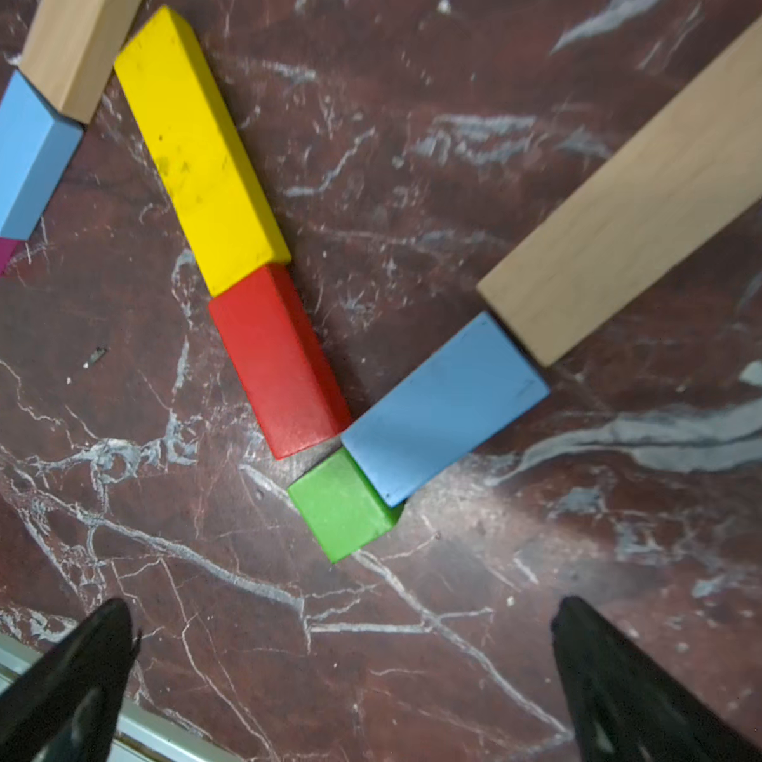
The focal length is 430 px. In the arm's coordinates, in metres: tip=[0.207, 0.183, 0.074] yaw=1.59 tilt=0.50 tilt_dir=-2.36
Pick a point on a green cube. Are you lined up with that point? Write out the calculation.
Green cube: at (341, 500)
Where the gripper would land: (398, 519)
Offset right in the image ≈ -0.019 m
Offset up in the image ≈ 0.003 m
Image right, in the arm's axes = (cos(yaw), sin(yaw)) = (cos(1.59), sin(1.59)) = (-0.019, 1.000)
Image up, in the arm's axes = (-sin(yaw), cos(yaw)) = (-1.000, -0.019)
Move = offset right · image right + offset up · image up = -0.019 · (-0.019, 1.000) + 0.003 · (-1.000, -0.019) = (-0.003, -0.019) m
New position = tip + move = (0.207, 0.183) + (-0.003, -0.019) = (0.204, 0.164) m
Length of the move = √((-0.003)² + (-0.019)²) = 0.019 m
Lined up (within 0.02 m)? 0.019 < 0.02, so yes
